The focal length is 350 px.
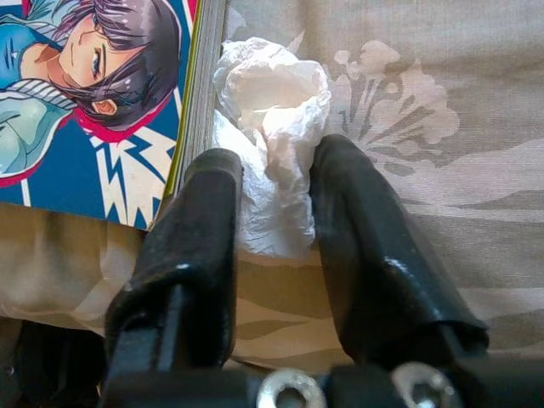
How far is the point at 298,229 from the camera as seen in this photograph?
104 millimetres

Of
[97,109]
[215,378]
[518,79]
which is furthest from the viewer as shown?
[97,109]

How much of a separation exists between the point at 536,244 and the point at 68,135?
149 millimetres

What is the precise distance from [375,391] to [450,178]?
0.07 m

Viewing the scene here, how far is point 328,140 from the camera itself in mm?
107

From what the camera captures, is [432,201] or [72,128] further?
[72,128]

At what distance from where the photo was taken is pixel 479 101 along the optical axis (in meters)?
0.09

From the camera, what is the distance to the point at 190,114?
0.10 meters

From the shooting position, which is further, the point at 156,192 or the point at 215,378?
the point at 156,192

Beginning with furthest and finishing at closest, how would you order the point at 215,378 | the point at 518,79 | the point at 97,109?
the point at 97,109
the point at 518,79
the point at 215,378

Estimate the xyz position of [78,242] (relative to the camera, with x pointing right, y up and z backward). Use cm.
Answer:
(-7.6, -1.6, -13.4)

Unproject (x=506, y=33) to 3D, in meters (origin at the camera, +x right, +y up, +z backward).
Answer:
(0.064, 0.046, -0.091)

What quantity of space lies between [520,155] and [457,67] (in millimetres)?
29

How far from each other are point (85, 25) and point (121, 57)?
2.0cm

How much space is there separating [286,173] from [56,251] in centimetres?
10.3

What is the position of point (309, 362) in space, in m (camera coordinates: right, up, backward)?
(0.016, -0.064, -0.136)

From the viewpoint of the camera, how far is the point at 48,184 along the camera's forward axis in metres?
0.12

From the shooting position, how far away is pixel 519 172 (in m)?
0.09

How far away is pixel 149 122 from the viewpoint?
107 mm

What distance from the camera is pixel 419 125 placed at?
0.318 ft

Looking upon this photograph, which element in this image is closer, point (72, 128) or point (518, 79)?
point (518, 79)

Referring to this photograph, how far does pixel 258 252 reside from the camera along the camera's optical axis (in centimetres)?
11.3
